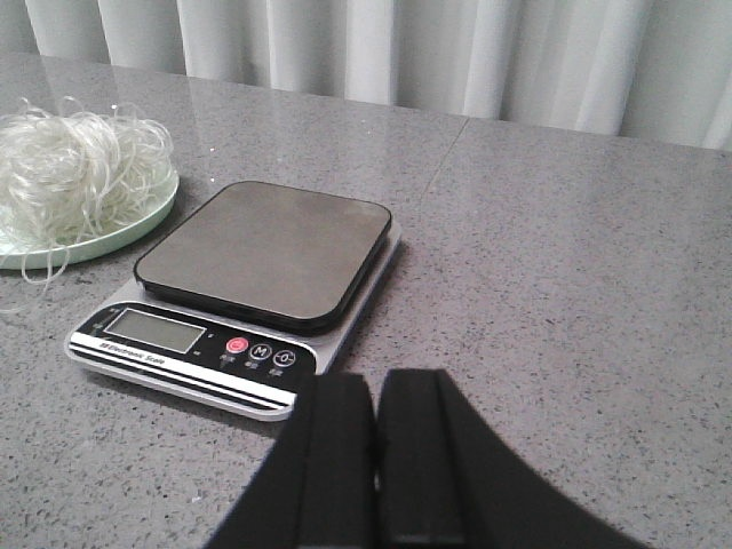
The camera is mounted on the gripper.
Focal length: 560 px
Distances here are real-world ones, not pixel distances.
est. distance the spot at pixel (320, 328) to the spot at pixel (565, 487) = 0.150 m.
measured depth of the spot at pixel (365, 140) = 0.616 m.
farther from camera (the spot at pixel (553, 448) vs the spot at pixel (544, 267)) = The spot at pixel (544, 267).
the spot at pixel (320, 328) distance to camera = 0.327 m.
